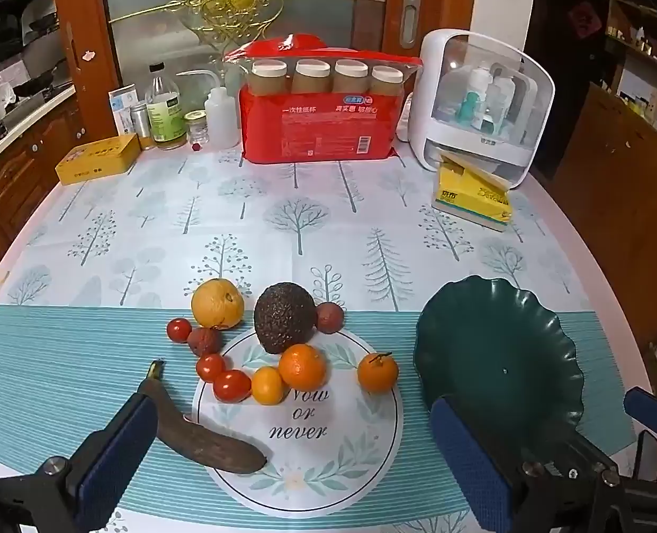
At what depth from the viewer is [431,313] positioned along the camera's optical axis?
339mm

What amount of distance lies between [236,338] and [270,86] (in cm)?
37.3

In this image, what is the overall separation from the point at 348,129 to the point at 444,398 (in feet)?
1.703

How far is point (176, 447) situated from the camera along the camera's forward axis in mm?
217

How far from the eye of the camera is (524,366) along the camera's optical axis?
1.056ft

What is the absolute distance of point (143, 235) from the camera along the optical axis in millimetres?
418

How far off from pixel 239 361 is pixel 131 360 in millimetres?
121

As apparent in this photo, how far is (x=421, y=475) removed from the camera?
0.243m

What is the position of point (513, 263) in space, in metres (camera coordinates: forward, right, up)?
(0.450, 0.289, 0.012)

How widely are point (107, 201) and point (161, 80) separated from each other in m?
0.264

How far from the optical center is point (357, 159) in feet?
1.956

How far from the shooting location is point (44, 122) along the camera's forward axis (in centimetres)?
103.5

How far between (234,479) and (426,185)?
53.6 cm

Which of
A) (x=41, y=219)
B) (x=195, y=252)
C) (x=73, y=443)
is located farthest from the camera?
(x=41, y=219)

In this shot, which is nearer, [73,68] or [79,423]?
[79,423]

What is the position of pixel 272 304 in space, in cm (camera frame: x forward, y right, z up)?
(29.6, -5.2, -3.5)

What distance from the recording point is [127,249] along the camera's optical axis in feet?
1.299

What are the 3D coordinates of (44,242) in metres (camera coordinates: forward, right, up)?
(0.397, -0.477, 0.059)

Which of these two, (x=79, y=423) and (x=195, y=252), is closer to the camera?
(x=79, y=423)

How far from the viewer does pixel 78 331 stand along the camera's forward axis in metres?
0.299

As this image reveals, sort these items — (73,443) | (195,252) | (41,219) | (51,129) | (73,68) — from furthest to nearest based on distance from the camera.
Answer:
1. (51,129)
2. (73,68)
3. (41,219)
4. (195,252)
5. (73,443)

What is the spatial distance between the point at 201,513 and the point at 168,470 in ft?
0.164
